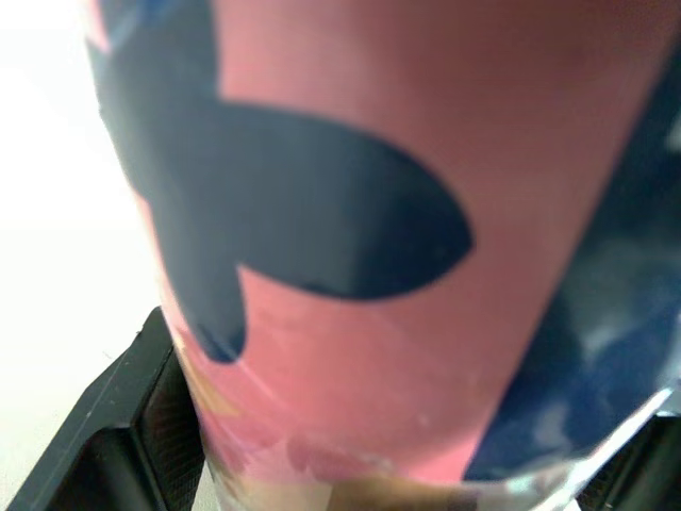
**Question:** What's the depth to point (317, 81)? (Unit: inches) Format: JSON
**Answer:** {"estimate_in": 1.4}

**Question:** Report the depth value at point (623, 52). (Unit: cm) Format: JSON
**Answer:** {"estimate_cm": 3.4}

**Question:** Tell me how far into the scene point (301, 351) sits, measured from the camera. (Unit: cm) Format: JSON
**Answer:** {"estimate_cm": 5.0}

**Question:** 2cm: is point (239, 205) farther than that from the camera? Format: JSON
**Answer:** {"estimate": true}

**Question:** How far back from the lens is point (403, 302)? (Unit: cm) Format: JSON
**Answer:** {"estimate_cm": 4.5}

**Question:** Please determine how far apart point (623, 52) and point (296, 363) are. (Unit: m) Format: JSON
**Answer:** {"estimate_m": 0.045}

